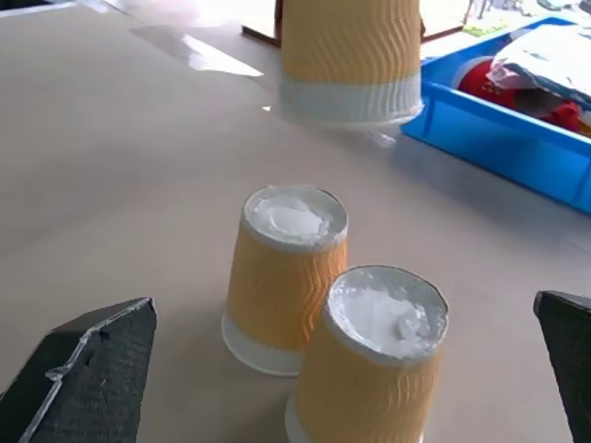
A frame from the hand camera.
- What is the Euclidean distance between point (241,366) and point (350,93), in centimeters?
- Roughly 15.7 cm.
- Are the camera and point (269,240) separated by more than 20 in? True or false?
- false
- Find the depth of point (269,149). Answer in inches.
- The camera is 18.9 in from point (269,149).
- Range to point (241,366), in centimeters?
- Point (241,366) sits about 29.0 cm away.
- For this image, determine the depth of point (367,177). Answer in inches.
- 18.2 in or so.
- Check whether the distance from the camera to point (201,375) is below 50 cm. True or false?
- true
